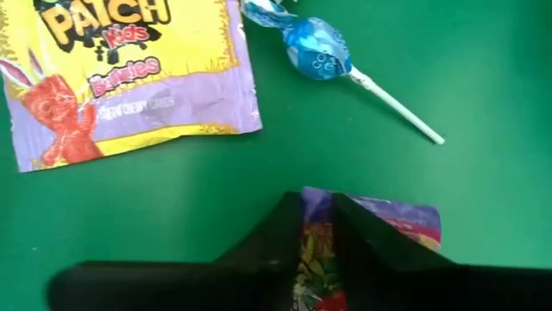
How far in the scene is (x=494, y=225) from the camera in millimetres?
117

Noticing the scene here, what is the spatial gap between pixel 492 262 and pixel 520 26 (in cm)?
10.2

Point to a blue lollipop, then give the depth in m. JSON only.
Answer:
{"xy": [321, 52], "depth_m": 0.092}

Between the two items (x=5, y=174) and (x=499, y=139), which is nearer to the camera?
(x=5, y=174)

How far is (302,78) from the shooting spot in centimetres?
10.2

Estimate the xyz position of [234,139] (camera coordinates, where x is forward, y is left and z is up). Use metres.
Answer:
(0.098, 0.015, 0.007)

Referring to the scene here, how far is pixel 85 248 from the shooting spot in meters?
0.089

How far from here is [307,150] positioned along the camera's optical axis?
0.337 feet

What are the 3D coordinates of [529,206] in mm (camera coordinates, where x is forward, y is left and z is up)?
(120, -109, -21)

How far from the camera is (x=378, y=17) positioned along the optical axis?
107 mm

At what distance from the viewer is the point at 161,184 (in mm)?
93

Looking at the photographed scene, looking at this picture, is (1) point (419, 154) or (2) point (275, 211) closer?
(2) point (275, 211)

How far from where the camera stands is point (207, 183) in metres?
0.096

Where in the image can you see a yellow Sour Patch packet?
[129,73]

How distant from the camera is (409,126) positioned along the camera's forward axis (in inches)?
4.34

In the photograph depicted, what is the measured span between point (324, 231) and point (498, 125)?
90 millimetres

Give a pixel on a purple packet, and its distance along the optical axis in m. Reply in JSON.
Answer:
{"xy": [321, 250], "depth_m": 0.097}

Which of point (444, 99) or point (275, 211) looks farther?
point (444, 99)

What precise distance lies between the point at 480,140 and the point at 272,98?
90 millimetres

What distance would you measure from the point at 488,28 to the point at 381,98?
0.197 feet
